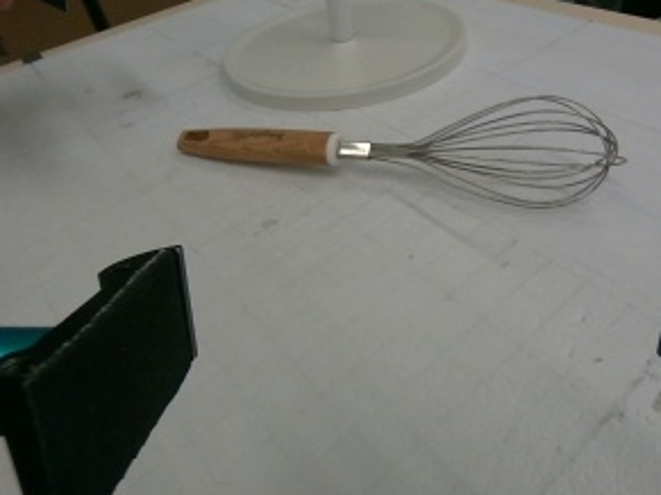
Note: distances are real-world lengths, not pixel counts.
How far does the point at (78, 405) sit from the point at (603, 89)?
Straight-line distance, the point at (603, 89) to the point at (78, 405): 35.6 centimetres.
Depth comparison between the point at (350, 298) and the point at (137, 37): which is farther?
Out of the point at (350, 298) and the point at (137, 37), the one further from the camera is the point at (137, 37).
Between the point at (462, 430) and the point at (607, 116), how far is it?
Taking depth into account, the point at (607, 116) and the point at (462, 430) are 23.0 centimetres apart.
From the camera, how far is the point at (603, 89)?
The point at (603, 89) appears at a camera distance of 31.8 centimetres.
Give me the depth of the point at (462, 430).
From the look of it, the point at (462, 430) is 17.0 centimetres from the camera.
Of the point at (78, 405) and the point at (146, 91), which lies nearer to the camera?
Of the point at (78, 405) and the point at (146, 91), nearest the camera position is the point at (78, 405).
